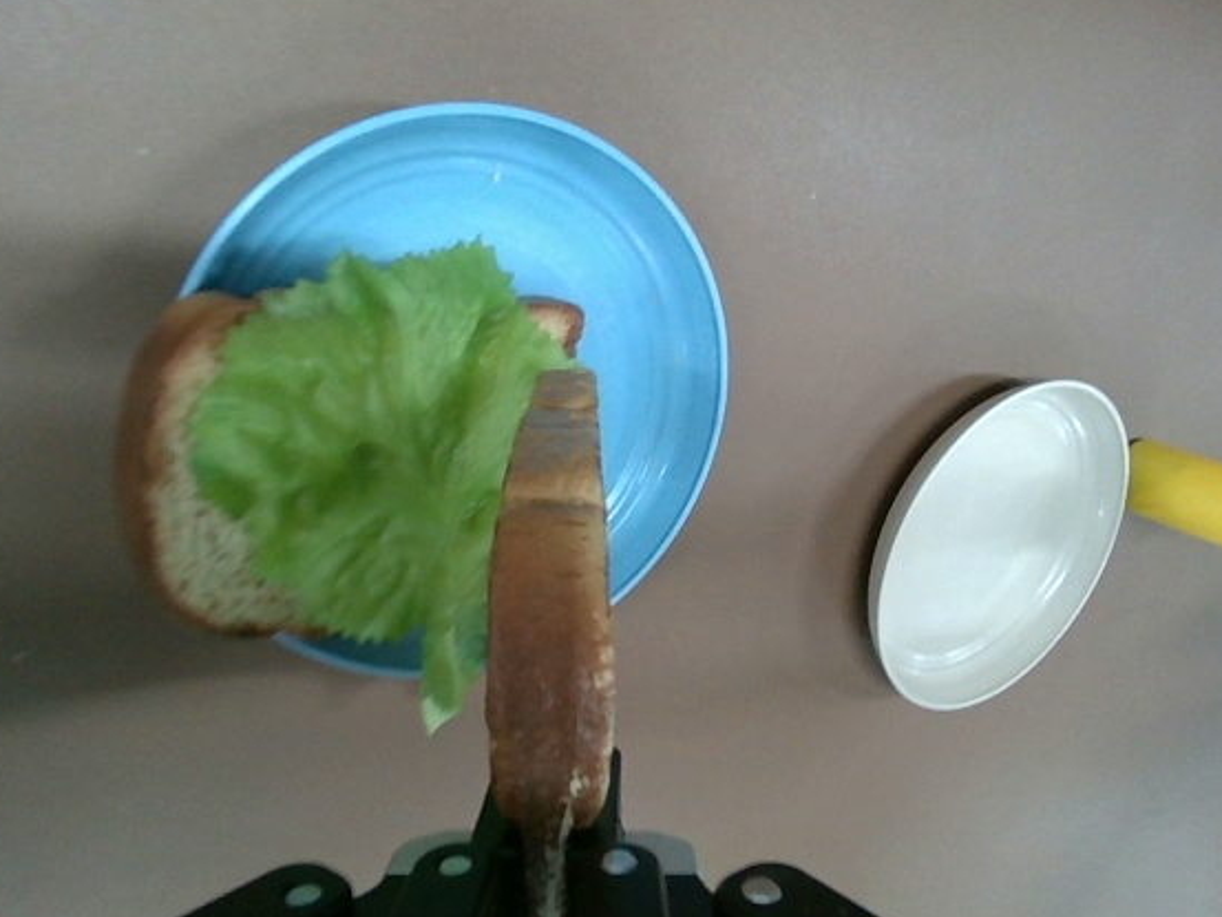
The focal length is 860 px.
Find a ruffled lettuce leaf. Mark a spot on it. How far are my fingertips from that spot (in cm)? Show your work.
Where the fingertips would meet: pixel (556, 797), depth ≈ 16.4 cm
Ruffled lettuce leaf: pixel (354, 425), depth ≈ 24.6 cm
Ahead = object depth - fingertip depth = 24.6 - 16.4 = 8.2 cm
Right of the fingertips ≈ -6.3 cm
Down from the fingertips ≈ -7.6 cm
Straight-line distance = sqrt(ahead^2 + right^2 + down^2) = sqrt(8.2^2 + (-6.3)^2 + (-7.6)^2) = 12.8 cm
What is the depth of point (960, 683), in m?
0.511
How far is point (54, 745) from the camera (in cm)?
28.4
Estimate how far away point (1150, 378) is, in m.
0.529
